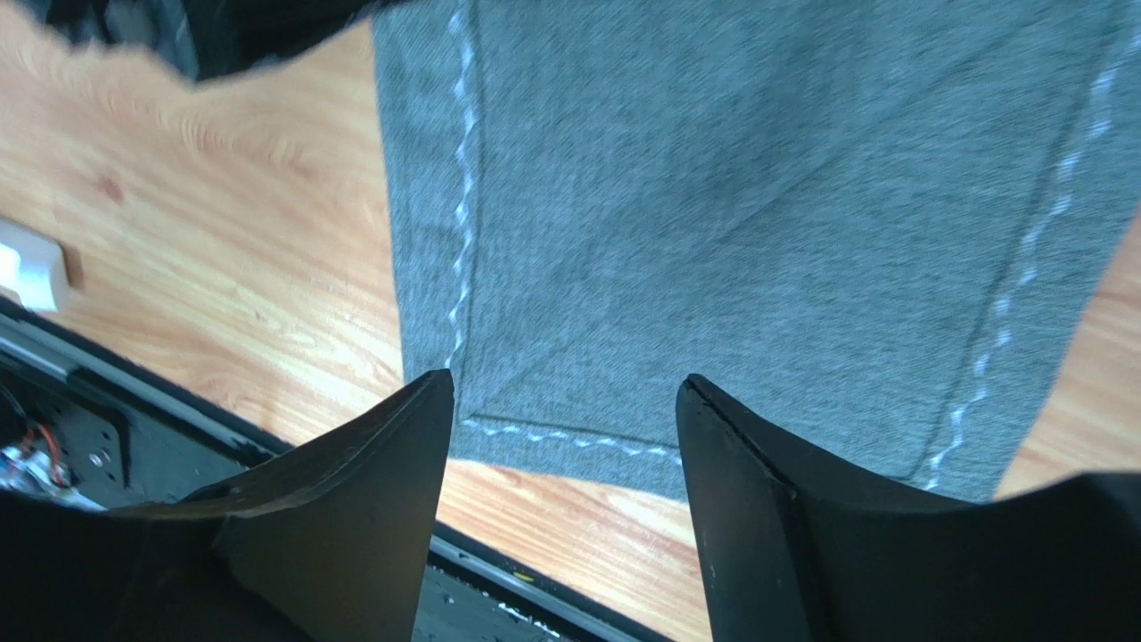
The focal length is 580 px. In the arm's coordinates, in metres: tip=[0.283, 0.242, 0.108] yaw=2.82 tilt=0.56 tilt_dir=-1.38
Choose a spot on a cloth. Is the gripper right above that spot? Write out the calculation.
Cloth: at (786, 197)
Spot straight below the gripper: (631, 273)
Error right in the image ≈ 0.054 m
Error up in the image ≈ 0.033 m
Image right, in the arm's axes = (cos(yaw), sin(yaw)) = (cos(2.82), sin(2.82)) = (-0.949, 0.316)
Image up, in the arm's axes = (-sin(yaw), cos(yaw)) = (-0.316, -0.949)
Move = error right × image right + error up × image up = 0.054 × (-0.949, 0.316) + 0.033 × (-0.316, -0.949) = (-0.062, -0.014) m
New position = tip + move = (0.283, 0.242) + (-0.062, -0.014) = (0.221, 0.228) m
Distance to move = √((-0.062)² + (-0.014)²) = 0.064 m
Lined up (within 0.02 m)? 0.064 ≥ 0.02, so no
